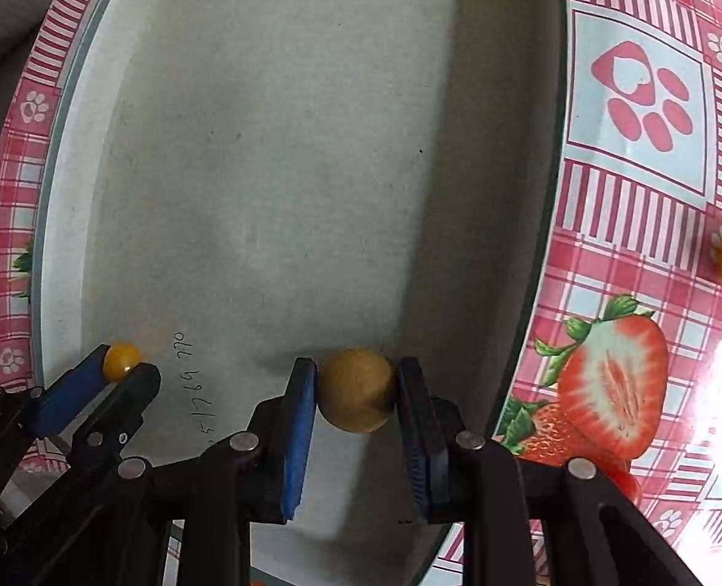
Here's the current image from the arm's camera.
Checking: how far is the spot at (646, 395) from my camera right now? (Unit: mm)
It's roughly 109 mm from the lens.
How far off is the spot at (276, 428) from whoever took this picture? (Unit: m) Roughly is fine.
0.08 m or so.
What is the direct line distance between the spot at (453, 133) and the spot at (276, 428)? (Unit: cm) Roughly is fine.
Looks like 10 cm.
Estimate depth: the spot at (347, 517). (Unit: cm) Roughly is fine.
I'd estimate 14 cm.
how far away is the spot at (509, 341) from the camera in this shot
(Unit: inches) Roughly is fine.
Around 4 in.
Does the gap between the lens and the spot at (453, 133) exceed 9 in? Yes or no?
No.
